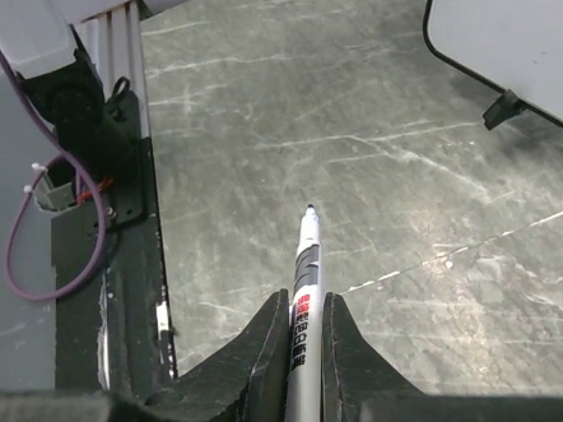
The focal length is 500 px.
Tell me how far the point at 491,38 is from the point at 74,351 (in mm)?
479

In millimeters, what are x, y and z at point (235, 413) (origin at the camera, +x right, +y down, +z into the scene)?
(-6, 28, 67)

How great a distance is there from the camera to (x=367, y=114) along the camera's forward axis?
1.725 feet

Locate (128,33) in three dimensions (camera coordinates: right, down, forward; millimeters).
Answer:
(-213, -247, 738)

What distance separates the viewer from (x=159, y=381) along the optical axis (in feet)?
1.450

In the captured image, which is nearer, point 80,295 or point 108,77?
point 80,295

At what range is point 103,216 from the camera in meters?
0.543

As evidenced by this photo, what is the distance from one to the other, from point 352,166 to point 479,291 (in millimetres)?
176

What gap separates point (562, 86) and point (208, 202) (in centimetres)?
34.8

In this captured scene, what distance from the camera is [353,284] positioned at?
431mm

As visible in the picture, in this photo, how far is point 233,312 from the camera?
1.493ft

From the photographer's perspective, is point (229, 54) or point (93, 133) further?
point (229, 54)

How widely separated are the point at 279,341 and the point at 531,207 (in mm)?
373

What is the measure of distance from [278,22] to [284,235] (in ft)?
1.019

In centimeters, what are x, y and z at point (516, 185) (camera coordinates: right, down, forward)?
(20.8, -2.3, 42.9)

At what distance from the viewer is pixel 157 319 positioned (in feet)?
1.566

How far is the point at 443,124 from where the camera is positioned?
48.8 centimetres

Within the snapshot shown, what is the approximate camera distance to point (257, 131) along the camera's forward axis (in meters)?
0.562

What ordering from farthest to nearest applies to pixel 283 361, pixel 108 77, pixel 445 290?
pixel 108 77 → pixel 445 290 → pixel 283 361

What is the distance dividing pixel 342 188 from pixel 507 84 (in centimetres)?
17.6

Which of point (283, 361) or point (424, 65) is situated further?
point (424, 65)

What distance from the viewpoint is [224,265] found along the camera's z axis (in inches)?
19.11

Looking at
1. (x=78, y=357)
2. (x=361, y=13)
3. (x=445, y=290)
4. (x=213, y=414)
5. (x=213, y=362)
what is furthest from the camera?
(x=361, y=13)
